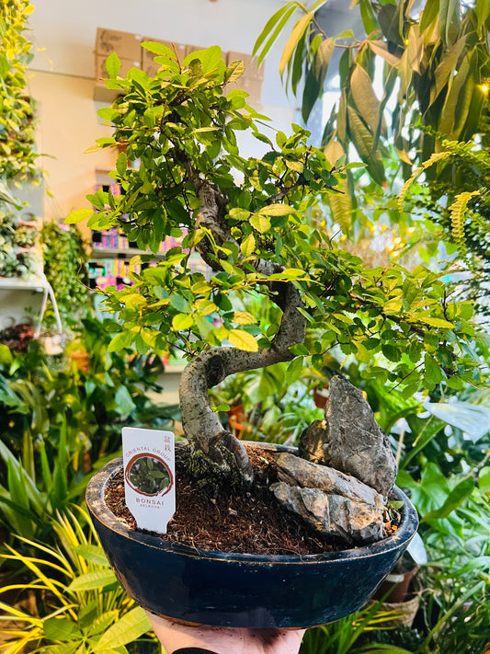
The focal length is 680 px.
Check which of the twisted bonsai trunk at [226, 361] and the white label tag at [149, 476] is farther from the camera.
twisted bonsai trunk
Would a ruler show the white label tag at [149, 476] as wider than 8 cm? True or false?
false
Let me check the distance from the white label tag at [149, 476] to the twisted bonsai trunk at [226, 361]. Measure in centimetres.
13.8
